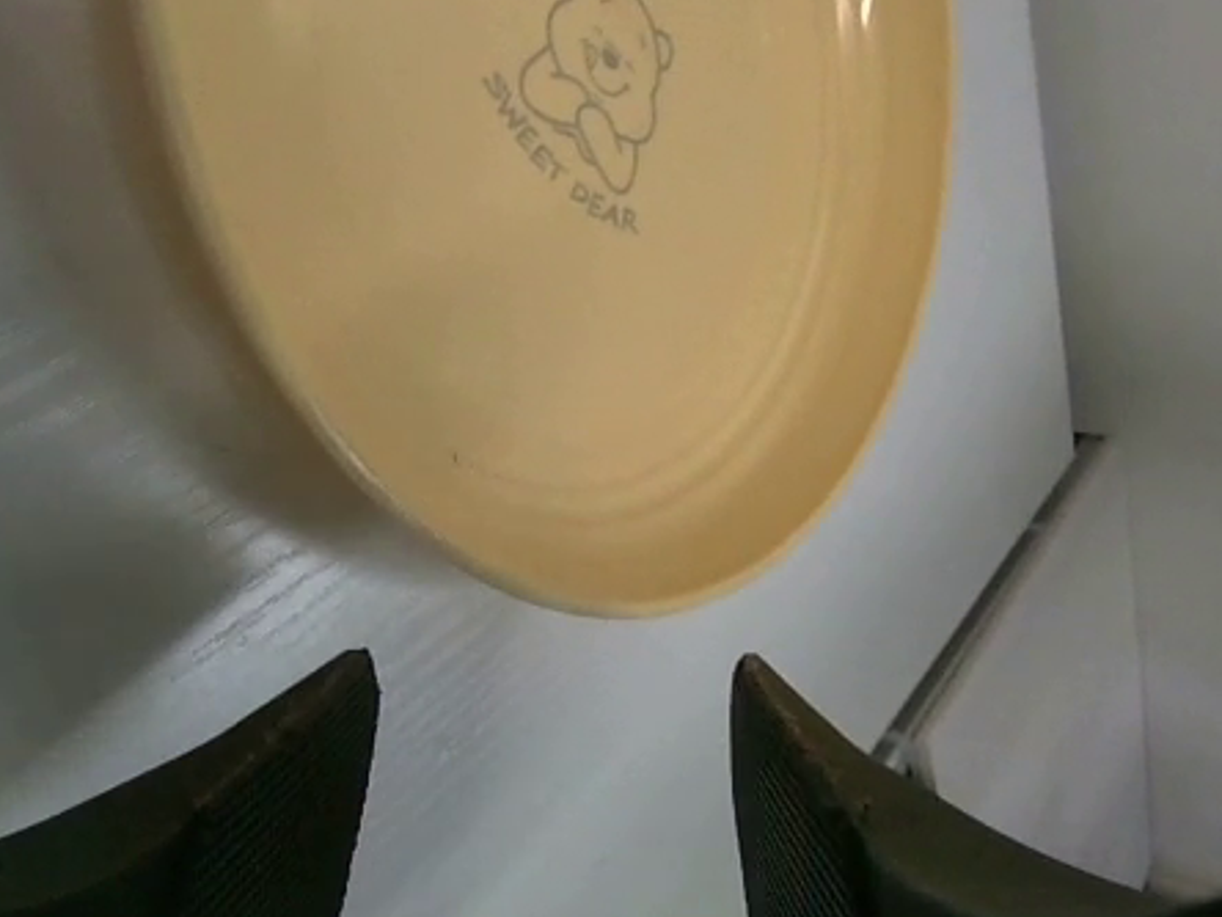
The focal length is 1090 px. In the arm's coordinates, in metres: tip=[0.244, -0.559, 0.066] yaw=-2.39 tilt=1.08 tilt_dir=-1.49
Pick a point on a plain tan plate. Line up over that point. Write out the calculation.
Plain tan plate: pixel (562, 169)
Where the gripper would land: (350, 628)
Offset right in the image ≈ 0.042 m
Offset up in the image ≈ 0.079 m
Image right, in the arm's axes = (cos(yaw), sin(yaw)) = (cos(-2.39), sin(-2.39)) = (-0.731, -0.683)
Image up, in the arm's axes = (-sin(yaw), cos(yaw)) = (0.683, -0.731)
Move = offset right × image right + offset up × image up = 0.042 × (-0.731, -0.683) + 0.079 × (0.683, -0.731) = (0.023, -0.086) m
Target = tip + move = (0.244, -0.559) + (0.023, -0.086) = (0.267, -0.645) m
Distance to move = √(0.023² + (-0.086)²) = 0.089 m
Lined up already (within 0.02 m)? 0.089 ≥ 0.02, so no
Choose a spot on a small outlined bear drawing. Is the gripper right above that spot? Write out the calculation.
Small outlined bear drawing: pixel (593, 83)
Where the gripper would land: (350, 628)
Offset right in the image ≈ 0.049 m
Offset up in the image ≈ 0.095 m
Image right, in the arm's axes = (cos(yaw), sin(yaw)) = (cos(-2.39), sin(-2.39)) = (-0.731, -0.683)
Image up, in the arm's axes = (-sin(yaw), cos(yaw)) = (0.683, -0.731)
Move = offset right × image right + offset up × image up = 0.049 × (-0.731, -0.683) + 0.095 × (0.683, -0.731) = (0.029, -0.103) m
Target = tip + move = (0.244, -0.559) + (0.029, -0.103) = (0.273, -0.662) m
Distance to move = √(0.029² + (-0.103)²) = 0.107 m
Lined up (within 0.02 m)? 0.107 ≥ 0.02, so no
